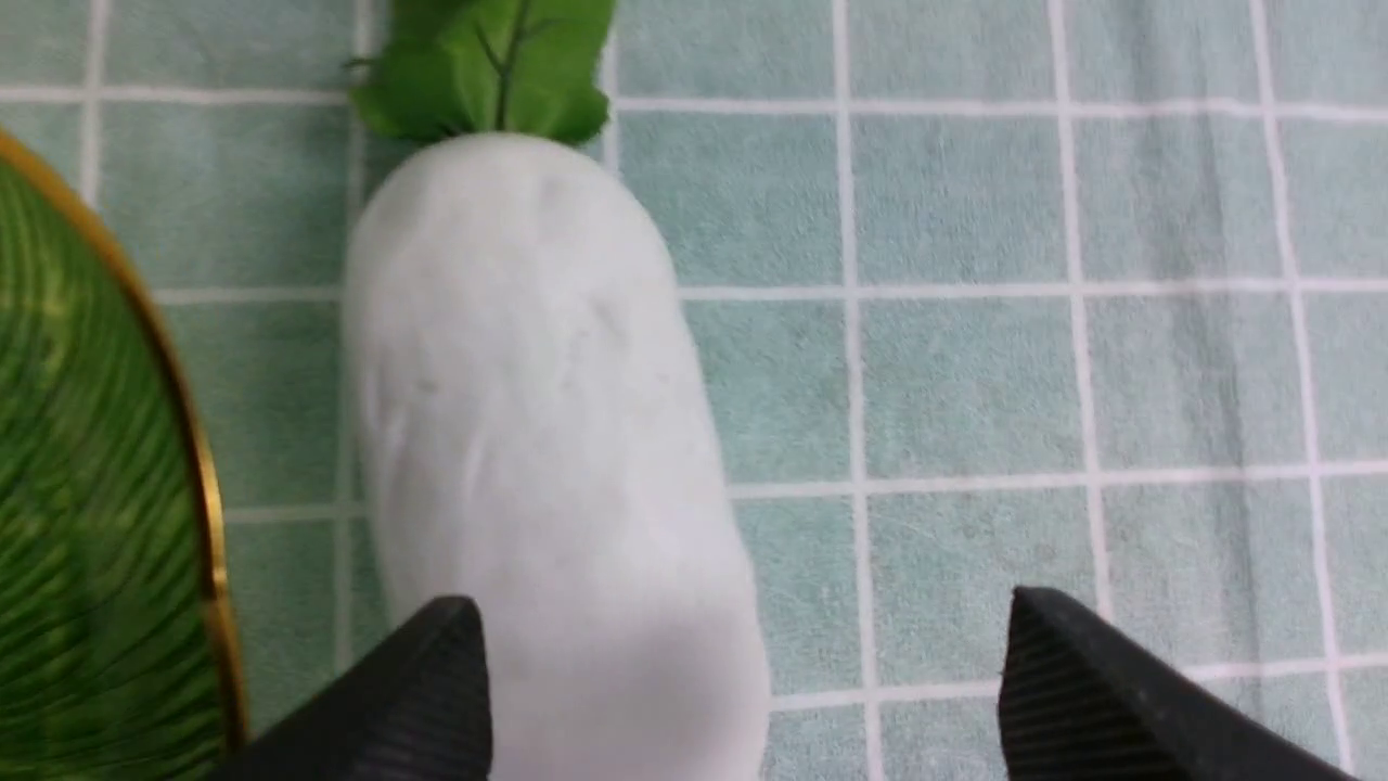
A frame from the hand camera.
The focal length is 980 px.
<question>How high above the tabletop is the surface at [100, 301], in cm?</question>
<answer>2.5</answer>
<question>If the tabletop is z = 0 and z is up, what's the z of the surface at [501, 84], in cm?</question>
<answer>2.4</answer>
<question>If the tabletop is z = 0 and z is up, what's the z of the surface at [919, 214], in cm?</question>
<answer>0.0</answer>
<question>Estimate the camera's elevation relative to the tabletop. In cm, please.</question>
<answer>18.3</answer>
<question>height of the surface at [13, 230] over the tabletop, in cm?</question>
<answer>2.6</answer>
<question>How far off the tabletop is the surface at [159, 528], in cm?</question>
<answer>1.5</answer>
